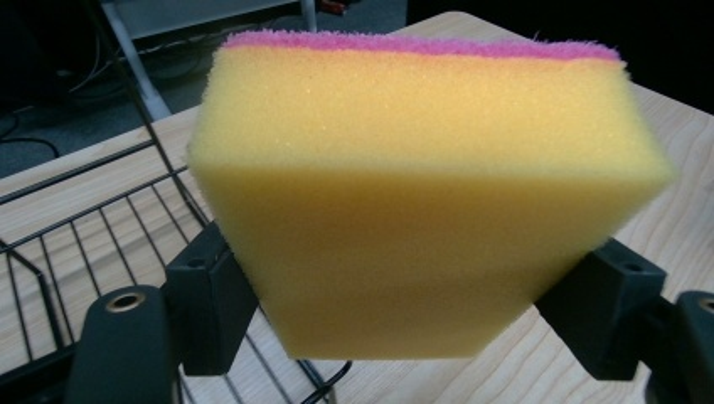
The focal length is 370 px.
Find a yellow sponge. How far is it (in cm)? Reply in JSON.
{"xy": [421, 192], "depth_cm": 4.9}
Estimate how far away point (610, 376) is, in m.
0.070
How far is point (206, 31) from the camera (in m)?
1.772
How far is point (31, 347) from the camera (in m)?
0.218
